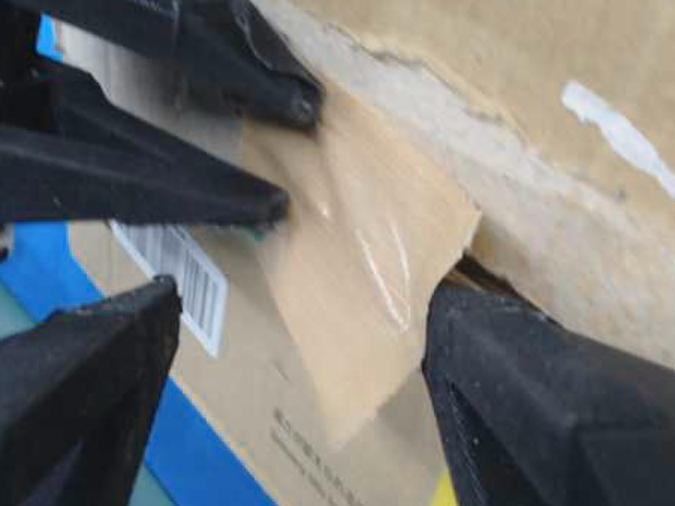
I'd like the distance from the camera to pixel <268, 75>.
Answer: 15.0 cm
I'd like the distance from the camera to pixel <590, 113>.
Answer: 11.2 cm
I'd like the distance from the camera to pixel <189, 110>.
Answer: 18.1 cm
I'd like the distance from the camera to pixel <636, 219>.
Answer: 11.1 cm
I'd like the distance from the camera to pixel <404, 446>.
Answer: 15.5 cm
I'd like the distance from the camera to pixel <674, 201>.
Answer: 10.7 cm
